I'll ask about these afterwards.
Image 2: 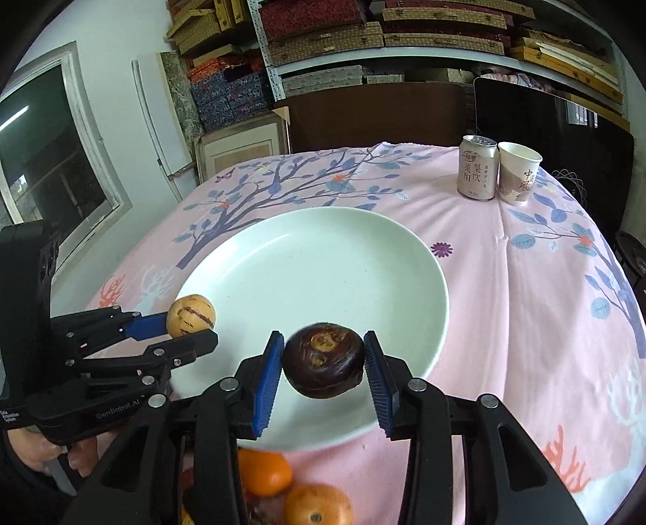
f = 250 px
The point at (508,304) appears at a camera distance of 18.4 centimeters.
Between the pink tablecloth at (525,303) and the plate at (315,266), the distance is 22.0 centimeters.
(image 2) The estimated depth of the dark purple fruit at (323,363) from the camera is 10.0 centimeters.
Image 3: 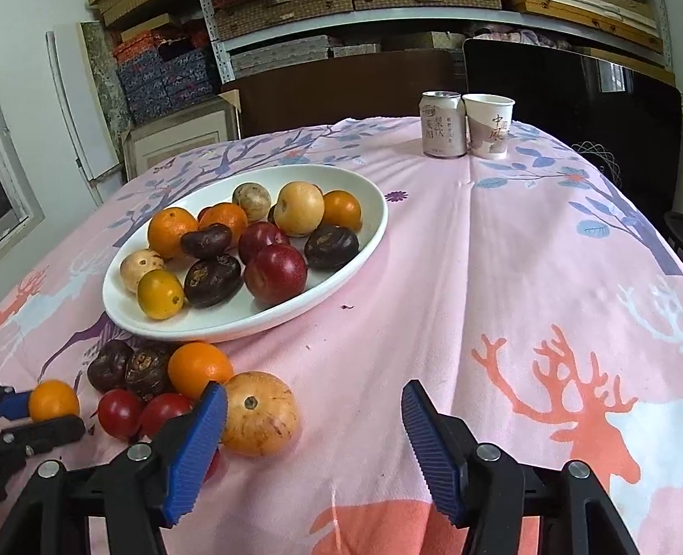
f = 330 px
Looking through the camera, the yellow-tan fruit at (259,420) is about 13.8 centimeters away.
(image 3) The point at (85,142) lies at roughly 111.2 centimeters from the camera.
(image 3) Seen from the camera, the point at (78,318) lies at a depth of 26.4 centimeters.
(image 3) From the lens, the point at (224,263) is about 23.7 centimeters away.
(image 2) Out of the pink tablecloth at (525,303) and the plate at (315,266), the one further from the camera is the plate.
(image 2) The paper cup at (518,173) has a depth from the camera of 24.8 centimeters.
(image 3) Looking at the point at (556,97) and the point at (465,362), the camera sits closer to the point at (465,362).
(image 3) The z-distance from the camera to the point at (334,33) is 107.1 centimeters.
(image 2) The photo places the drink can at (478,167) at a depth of 28.0 centimeters.
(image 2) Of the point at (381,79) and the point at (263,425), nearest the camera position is the point at (263,425).
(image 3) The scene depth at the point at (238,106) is 115.9 centimeters.
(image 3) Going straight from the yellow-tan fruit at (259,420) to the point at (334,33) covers 139.6 centimeters.
